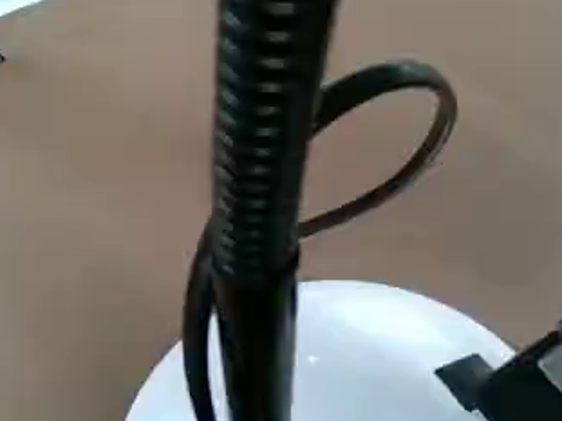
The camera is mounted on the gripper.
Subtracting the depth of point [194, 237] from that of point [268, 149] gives -19.6cm.
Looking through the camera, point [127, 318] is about 23.7cm away.
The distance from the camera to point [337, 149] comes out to 30.9cm.
